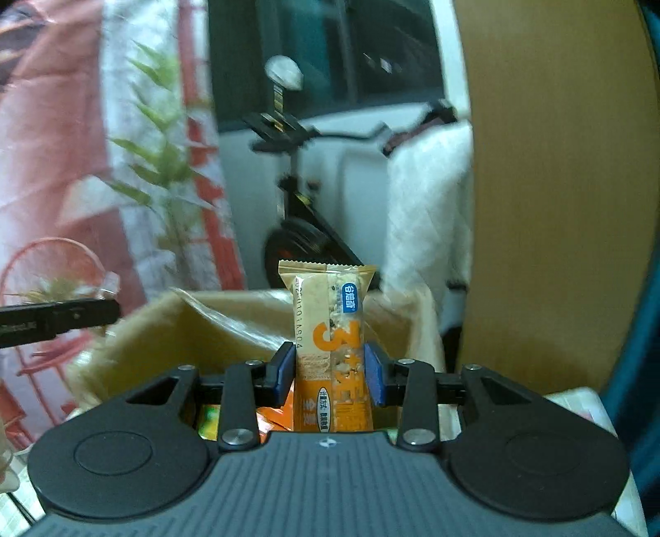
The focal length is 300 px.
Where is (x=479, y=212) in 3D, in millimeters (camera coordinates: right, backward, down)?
(263, -485, -107)

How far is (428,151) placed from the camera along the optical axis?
0.587m

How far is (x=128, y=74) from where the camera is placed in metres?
0.665

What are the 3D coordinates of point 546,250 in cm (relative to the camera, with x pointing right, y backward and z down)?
(35.7, -41.4, -3.7)

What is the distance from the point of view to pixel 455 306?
721 millimetres

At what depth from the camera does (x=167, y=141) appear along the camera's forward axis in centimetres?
83.0

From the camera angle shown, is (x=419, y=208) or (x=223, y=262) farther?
(x=223, y=262)

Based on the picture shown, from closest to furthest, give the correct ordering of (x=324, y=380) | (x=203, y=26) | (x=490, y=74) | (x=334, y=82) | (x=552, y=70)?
(x=324, y=380) < (x=552, y=70) < (x=490, y=74) < (x=203, y=26) < (x=334, y=82)

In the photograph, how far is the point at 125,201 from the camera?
777 mm

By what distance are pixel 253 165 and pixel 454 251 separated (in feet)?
3.595

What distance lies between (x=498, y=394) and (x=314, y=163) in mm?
1577

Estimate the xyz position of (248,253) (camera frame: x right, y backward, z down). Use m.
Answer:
(-0.398, -1.516, -0.099)

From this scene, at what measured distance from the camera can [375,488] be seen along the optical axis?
0.043m

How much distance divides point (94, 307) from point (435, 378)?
0.871 feet

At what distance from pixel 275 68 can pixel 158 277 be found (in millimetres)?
1349

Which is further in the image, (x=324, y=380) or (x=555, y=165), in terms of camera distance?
(x=555, y=165)

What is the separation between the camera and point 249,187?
1444mm

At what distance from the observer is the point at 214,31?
146.1cm

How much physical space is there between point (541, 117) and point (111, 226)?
107.3cm

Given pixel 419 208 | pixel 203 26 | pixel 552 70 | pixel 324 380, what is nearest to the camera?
pixel 324 380

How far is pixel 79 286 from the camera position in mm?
708

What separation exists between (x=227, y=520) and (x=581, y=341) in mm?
588

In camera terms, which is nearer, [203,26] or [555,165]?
[555,165]
